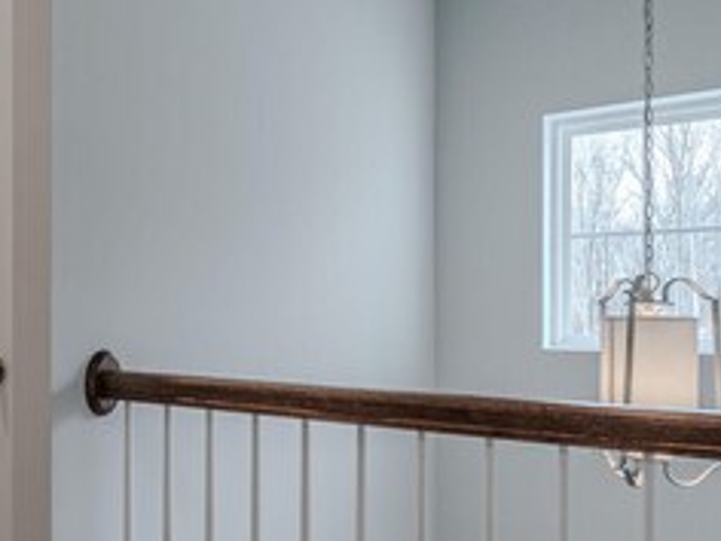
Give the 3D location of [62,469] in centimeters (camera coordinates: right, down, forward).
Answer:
(-60, 40, 161)

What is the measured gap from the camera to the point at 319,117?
2781 millimetres

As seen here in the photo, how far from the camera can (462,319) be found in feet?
12.0

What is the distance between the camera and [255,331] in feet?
7.73

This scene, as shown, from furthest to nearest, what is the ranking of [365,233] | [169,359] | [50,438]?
1. [365,233]
2. [169,359]
3. [50,438]

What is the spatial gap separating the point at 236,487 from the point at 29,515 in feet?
2.40

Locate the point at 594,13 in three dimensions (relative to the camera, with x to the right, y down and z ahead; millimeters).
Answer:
(824, -959, 3521)

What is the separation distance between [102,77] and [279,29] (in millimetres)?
874

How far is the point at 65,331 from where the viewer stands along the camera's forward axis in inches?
64.7

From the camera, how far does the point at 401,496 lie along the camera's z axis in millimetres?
3379

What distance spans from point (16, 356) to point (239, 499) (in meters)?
0.85

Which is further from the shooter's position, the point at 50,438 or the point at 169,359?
the point at 169,359

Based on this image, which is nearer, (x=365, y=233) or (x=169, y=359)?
(x=169, y=359)

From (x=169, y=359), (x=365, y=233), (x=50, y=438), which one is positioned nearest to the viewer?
(x=50, y=438)

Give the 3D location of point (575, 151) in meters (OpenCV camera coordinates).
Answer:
(0.80, -0.46, 3.65)

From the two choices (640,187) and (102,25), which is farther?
(640,187)

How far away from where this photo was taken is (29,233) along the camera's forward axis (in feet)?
5.32

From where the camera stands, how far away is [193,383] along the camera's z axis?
1596 millimetres

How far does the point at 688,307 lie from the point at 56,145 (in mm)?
2582

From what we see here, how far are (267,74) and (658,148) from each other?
1.71 meters

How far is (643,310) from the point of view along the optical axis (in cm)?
215

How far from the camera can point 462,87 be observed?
12.2ft

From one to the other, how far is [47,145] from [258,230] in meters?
0.86
